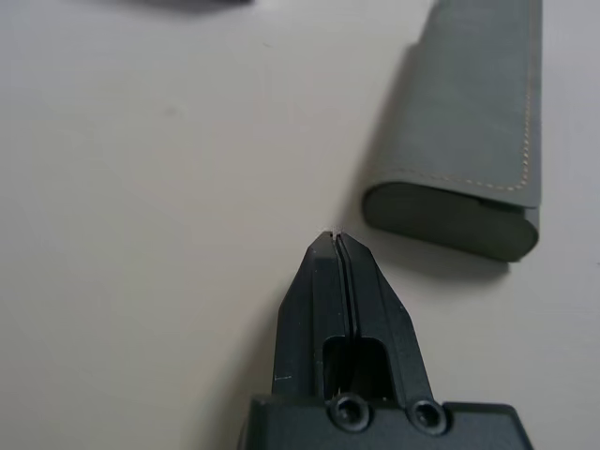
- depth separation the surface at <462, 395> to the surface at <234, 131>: 7.7 centimetres
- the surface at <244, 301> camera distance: 12.9 centimetres
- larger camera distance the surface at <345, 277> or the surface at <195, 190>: the surface at <195, 190>
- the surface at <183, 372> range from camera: 11.5 centimetres
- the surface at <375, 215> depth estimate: 13.9 centimetres
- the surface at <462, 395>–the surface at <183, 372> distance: 8.4 centimetres
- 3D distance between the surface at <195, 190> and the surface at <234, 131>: 4.2 centimetres
